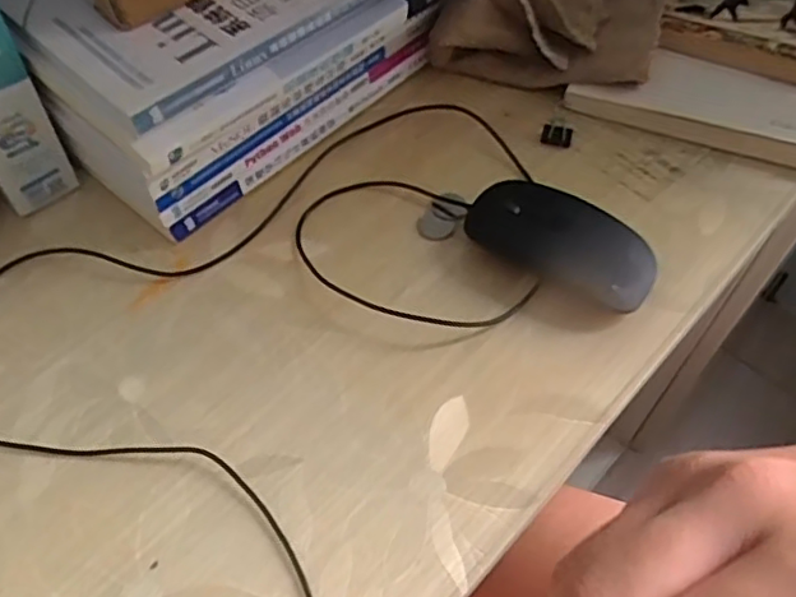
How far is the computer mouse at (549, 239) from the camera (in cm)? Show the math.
Edge pixels: (476, 197), (653, 286)
True span ≈ 11.5 cm
Span in the image = √((653 − 476)² + (286 − 197)²) = 198 px
Focal length ≈ 720 px
Depth = focal length × true span / span in the image = 720 × 11.5 / 198 = 41.8 cm
